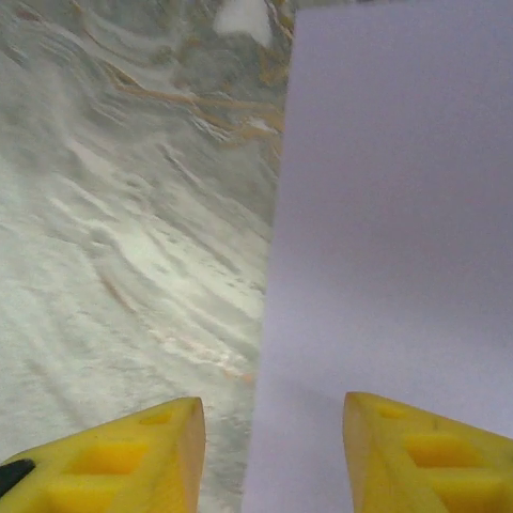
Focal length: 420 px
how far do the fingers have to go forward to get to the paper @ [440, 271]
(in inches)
1.9
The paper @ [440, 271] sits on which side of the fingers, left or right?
right
